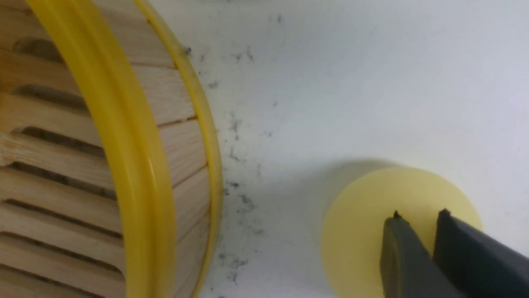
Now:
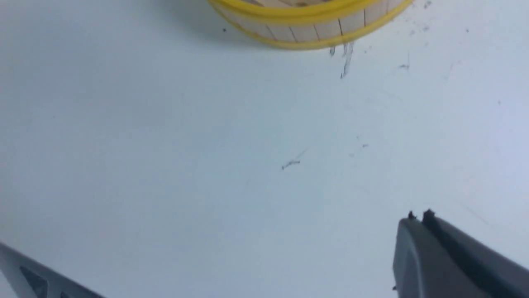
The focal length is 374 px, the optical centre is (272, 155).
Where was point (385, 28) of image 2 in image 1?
out of view
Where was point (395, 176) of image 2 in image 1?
out of view
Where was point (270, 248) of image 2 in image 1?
out of view
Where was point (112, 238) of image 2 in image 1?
out of view
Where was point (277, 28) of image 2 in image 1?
out of view
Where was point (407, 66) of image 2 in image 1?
out of view
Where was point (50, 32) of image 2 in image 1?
out of view
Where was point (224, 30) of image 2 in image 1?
out of view
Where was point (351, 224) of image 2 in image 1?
out of view
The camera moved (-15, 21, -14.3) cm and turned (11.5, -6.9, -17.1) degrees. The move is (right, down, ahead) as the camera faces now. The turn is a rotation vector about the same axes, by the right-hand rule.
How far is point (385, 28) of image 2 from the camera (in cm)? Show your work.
Match in image 1: out of view, so can't triangulate
Depth by eye ≈ 30.0 cm
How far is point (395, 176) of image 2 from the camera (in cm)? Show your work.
Match in image 1: out of view, so can't triangulate
Depth by eye ≈ 29.5 cm
